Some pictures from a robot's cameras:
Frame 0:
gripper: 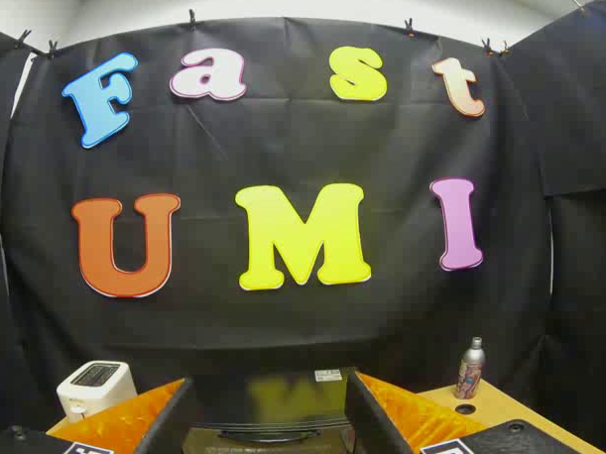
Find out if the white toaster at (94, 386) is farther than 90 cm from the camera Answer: No
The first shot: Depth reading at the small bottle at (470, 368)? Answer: 58.0 cm
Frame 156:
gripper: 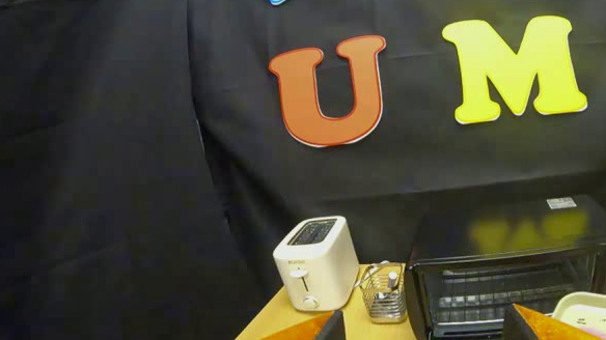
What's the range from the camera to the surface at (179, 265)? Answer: 79.1 cm
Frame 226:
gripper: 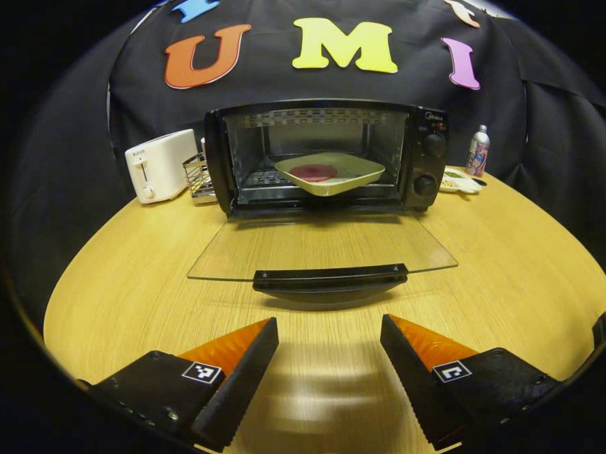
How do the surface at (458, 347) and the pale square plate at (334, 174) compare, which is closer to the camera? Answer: The surface at (458, 347)
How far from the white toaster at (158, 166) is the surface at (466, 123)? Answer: 93.7 cm
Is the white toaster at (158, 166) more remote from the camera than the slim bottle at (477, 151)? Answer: No
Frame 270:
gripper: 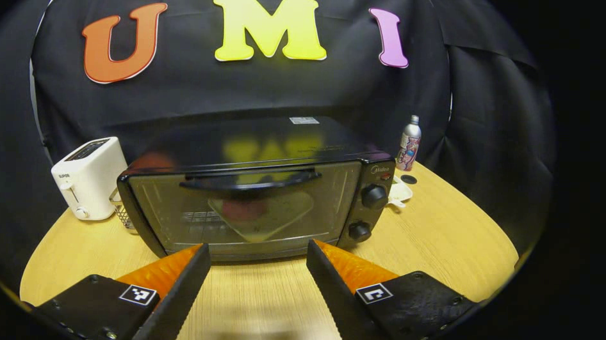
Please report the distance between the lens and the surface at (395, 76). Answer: 63.4 cm
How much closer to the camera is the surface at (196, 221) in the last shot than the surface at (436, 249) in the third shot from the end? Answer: 20.2 cm
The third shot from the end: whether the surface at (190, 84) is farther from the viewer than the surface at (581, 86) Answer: Yes
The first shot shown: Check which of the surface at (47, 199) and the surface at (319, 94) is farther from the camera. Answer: The surface at (319, 94)
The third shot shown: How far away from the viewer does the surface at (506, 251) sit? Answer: 21.1 cm
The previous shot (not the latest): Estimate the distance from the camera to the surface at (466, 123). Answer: 53.1 cm
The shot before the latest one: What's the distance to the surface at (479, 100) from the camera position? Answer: 46.5 cm
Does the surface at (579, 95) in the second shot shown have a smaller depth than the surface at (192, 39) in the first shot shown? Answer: Yes
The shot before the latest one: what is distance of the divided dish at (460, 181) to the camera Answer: 38.2 cm
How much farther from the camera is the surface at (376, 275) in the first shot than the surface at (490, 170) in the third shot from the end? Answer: 12.8 cm
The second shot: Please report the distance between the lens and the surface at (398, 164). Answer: 75.0 cm
